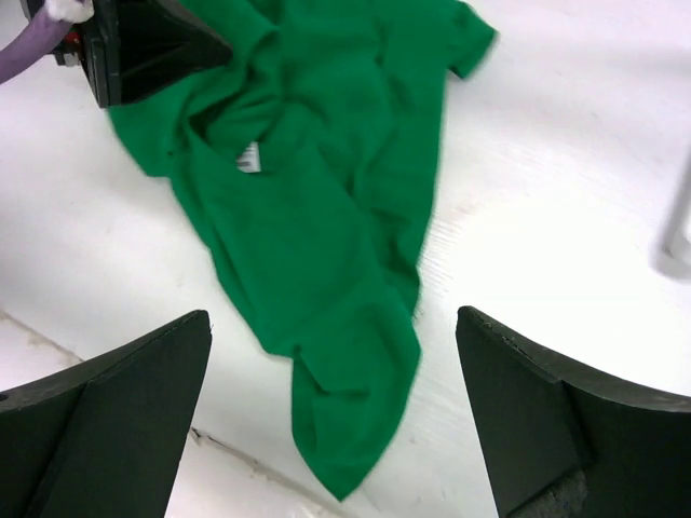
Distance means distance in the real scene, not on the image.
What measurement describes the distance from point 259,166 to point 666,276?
33.3 centimetres

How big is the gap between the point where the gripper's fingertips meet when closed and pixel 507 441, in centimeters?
6.8

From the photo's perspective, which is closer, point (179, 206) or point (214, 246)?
point (214, 246)

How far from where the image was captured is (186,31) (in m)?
0.226

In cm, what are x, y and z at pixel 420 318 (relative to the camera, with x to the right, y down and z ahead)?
(5.7, 4.5, 33.7)

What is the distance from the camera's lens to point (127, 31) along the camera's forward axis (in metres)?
0.206

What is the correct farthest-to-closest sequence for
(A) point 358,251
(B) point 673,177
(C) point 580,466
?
(B) point 673,177 → (A) point 358,251 → (C) point 580,466

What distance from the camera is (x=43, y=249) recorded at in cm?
38.5

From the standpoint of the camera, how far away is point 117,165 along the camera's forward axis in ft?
1.288

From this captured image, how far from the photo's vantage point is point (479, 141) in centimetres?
35.8

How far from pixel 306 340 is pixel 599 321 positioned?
22.2 cm

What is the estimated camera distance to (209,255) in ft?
1.200

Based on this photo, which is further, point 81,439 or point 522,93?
point 522,93

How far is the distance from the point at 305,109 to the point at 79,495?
33.8cm

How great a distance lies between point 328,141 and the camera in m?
0.357

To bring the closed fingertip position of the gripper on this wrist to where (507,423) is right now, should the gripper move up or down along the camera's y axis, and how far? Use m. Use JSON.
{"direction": "down", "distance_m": 0.020}

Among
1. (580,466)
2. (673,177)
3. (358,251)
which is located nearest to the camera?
(580,466)

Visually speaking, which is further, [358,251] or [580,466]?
[358,251]

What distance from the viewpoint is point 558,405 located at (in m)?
0.077

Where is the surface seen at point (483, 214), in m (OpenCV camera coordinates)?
(0.110, -0.039, 0.347)

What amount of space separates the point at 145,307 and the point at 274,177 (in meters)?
0.159

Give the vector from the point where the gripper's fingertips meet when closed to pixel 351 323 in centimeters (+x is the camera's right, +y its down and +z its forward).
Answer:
(0.8, 2.2, 14.1)

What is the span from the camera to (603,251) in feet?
1.085

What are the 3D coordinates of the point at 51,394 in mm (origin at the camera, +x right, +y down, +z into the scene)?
(-55, 24, 78)

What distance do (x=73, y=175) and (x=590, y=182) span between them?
1.496 ft

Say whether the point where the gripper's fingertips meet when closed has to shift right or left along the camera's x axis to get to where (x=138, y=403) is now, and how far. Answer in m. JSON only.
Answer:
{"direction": "left", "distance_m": 0.043}
